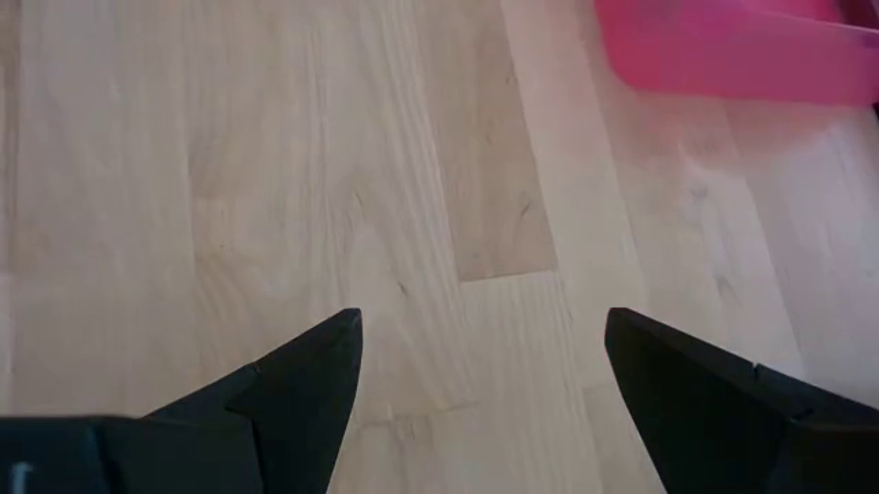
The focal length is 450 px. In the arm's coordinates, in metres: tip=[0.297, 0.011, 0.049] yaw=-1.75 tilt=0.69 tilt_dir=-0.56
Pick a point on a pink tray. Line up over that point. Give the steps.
Pink tray: pixel (731, 48)
Going straight down, the gripper lands at: (424, 341)
Offset right in the picture ≈ 0.126 m
Offset up in the picture ≈ 0.128 m
Picture right, in the arm's axes = (cos(yaw), sin(yaw)) = (cos(-1.75), sin(-1.75)) = (-0.178, -0.984)
Picture up, in the arm's axes = (-sin(yaw), cos(yaw)) = (0.984, -0.178)
Move = offset right × picture right + offset up × picture up = 0.126 × (-0.178, -0.984) + 0.128 × (0.984, -0.178) = (0.104, -0.147) m
Goal = tip + move = (0.297, 0.011) + (0.104, -0.147) = (0.401, -0.136) m
Length of the move = √(0.104² + (-0.147)²) = 0.180 m
Already lined up (within 0.02 m)? 0.180 ≥ 0.02, so no
